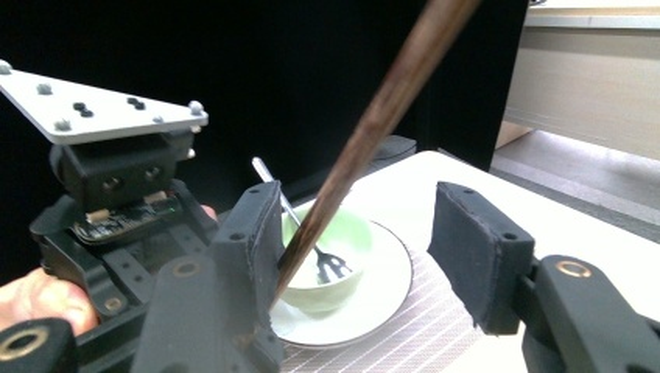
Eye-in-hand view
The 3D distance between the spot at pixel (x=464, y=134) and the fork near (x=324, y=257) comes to 1.30 meters.
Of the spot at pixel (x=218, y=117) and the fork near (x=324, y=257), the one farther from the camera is the spot at pixel (x=218, y=117).
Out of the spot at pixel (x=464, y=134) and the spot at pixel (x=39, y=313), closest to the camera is the spot at pixel (x=39, y=313).
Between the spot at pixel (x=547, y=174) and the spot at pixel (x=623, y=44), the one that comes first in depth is the spot at pixel (x=623, y=44).
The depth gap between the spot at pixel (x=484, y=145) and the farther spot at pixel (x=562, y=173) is 0.21 meters.
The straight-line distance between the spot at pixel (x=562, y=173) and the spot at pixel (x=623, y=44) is 0.65 meters.
